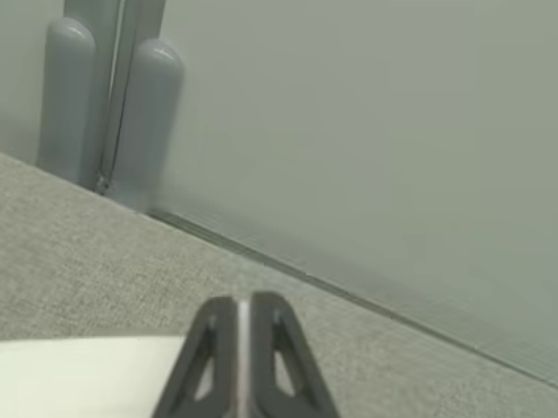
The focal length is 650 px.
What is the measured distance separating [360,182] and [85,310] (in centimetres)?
35.8

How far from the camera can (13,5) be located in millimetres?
485

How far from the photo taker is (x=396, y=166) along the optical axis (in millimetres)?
509

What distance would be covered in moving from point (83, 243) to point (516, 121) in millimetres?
344

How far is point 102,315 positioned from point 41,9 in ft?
1.198

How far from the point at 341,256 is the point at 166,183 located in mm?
165

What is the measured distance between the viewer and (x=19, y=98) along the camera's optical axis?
1.771 ft

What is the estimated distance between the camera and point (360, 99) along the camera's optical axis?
48.1 cm

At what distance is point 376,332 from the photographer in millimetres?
234

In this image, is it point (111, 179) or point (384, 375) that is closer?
point (384, 375)

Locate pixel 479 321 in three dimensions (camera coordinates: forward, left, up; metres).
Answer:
(0.563, -0.169, -0.096)

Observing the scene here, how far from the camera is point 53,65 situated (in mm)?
504

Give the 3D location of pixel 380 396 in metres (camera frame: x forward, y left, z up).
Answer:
(0.208, -0.033, -0.060)

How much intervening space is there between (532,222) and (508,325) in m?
0.105

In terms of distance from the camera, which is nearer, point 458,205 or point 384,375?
point 384,375

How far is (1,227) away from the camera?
0.206 metres

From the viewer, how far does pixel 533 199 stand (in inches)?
19.56

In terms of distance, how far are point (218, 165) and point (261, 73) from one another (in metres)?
0.096

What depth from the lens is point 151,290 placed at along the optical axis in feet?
0.683

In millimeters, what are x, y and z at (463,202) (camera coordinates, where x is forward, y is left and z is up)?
(511, -139, 4)
